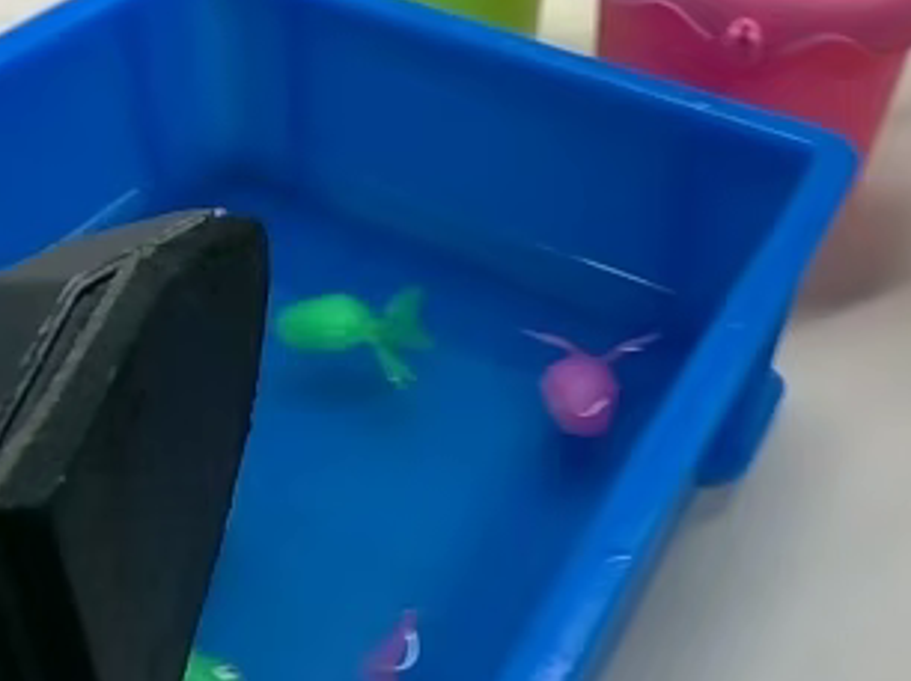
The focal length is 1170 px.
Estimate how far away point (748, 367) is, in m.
0.22
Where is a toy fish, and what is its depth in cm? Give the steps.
Position in the image: (579, 391)
Edges: (592, 355), (592, 435)
Size in the image = 435 - 355 = 80 px
True size ~ 2.1 cm
Distance = focal length * true size / size in the image = 1170 * 2.1 / 80 = 30.7 cm
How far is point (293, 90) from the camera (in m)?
0.33
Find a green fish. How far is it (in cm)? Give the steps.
Position in the image: (323, 325)
Edges: (291, 347), (427, 337)
Size in the image = sqrt((427 - 291)**2 + (347 - 337)**2) = 136 px
True size ~ 3.6 cm
Distance = focal length * true size / size in the image = 1170 * 3.6 / 136 = 31.0 cm
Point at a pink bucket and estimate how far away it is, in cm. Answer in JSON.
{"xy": [778, 22], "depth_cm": 30.1}
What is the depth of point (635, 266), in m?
0.31
